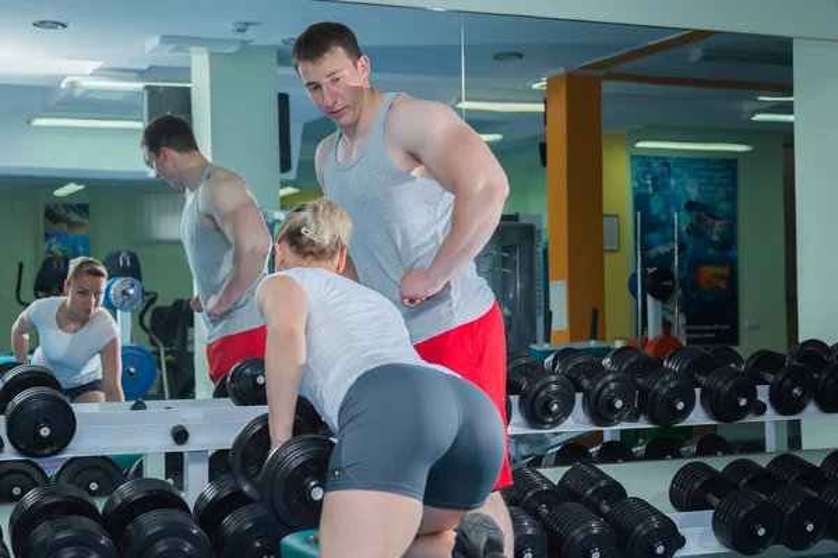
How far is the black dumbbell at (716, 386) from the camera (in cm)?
370.1
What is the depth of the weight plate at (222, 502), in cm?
277.1
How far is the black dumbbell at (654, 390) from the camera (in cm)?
364.1
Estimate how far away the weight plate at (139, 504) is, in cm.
268.0
